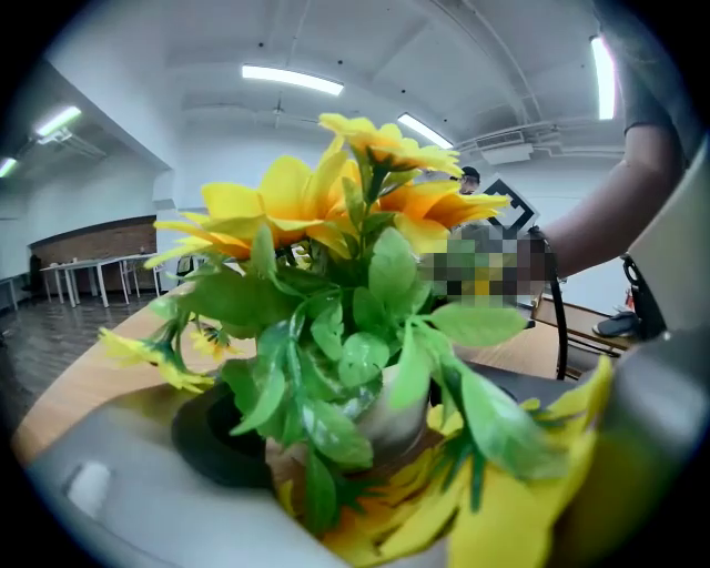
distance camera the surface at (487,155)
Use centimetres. approximately 229.2 centimetres
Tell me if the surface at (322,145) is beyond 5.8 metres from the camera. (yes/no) no
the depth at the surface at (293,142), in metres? approximately 2.520 metres
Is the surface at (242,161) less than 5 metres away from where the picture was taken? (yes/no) yes
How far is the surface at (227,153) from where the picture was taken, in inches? approximately 81.1 inches
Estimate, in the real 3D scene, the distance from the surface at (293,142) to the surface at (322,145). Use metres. approximately 0.570 metres
